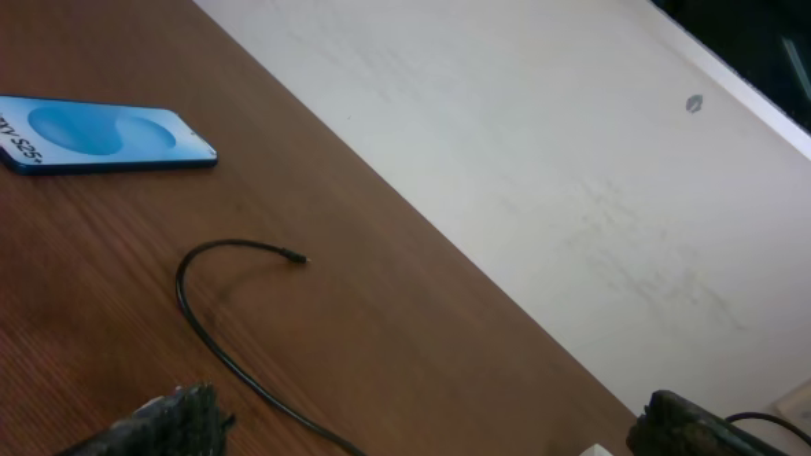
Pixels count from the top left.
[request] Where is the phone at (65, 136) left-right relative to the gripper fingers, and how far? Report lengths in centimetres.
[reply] 26.8 centimetres to the left, roughly.
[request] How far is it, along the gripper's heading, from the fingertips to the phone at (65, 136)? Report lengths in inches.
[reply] About 9.7 inches.
